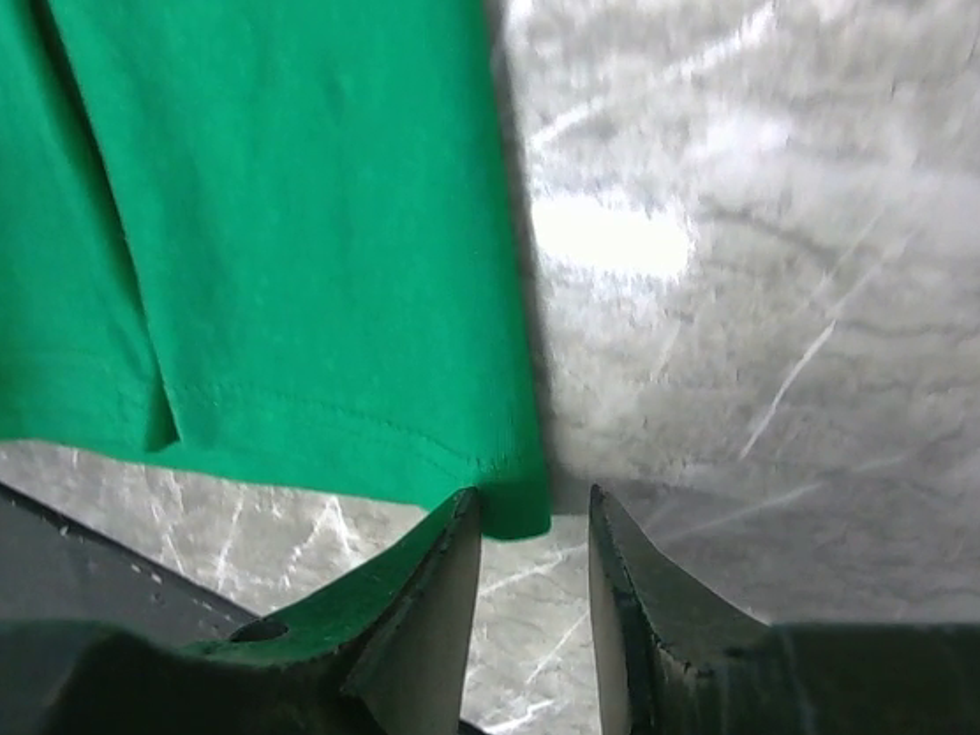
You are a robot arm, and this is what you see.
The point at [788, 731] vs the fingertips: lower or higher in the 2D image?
The point at [788, 731] is lower in the 2D image.
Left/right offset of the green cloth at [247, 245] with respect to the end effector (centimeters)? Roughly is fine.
Close to 7cm left.
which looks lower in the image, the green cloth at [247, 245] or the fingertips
In the image, the fingertips appear lower than the green cloth at [247, 245].
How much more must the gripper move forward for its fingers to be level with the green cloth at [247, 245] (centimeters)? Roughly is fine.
The green cloth at [247, 245]: 6cm.
